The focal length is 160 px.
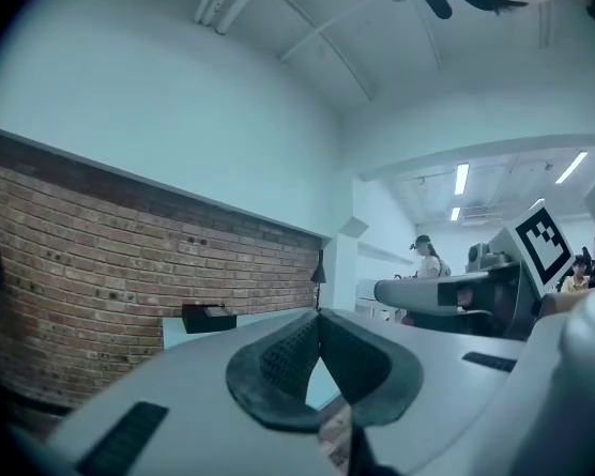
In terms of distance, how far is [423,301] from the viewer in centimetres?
10.9

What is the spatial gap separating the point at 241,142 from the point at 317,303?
1.29 metres

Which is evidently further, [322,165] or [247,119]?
[322,165]

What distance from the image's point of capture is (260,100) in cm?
101.9

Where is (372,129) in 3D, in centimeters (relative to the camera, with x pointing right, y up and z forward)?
(81.0, 120.0, 144.9)

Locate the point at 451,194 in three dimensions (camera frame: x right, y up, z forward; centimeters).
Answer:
(376.3, 106.4, 287.8)

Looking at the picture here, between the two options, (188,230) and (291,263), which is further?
(291,263)

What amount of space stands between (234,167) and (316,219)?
775mm

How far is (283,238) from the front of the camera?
51.66 inches

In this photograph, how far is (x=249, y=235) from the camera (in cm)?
112.0

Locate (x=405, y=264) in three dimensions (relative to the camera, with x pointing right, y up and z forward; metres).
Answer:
(3.212, -0.846, 4.220)

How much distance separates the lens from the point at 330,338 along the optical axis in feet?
0.30

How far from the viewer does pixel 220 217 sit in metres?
0.99

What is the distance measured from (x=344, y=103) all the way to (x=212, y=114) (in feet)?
5.56

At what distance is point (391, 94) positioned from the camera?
1.30 m

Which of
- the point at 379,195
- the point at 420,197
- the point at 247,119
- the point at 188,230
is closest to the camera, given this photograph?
the point at 188,230

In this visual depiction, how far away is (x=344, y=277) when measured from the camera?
1.54m

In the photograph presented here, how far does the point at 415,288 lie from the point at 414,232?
612.5cm

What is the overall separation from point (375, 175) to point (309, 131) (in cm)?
82.8

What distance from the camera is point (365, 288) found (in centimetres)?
187.0

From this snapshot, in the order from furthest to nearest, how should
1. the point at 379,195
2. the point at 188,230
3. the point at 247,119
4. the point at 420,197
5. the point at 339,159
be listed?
the point at 420,197 > the point at 379,195 > the point at 339,159 > the point at 247,119 > the point at 188,230

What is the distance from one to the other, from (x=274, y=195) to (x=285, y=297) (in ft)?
2.66
